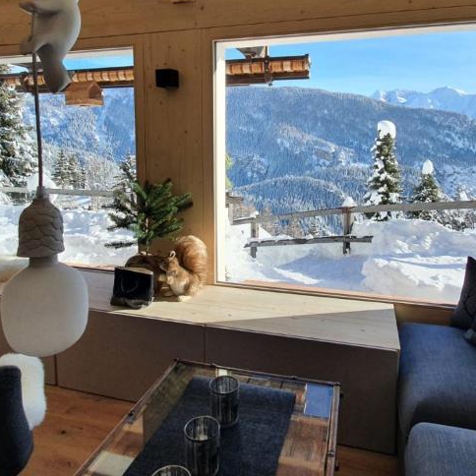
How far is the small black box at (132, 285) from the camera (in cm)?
258.0
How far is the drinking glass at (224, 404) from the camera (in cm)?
152.7
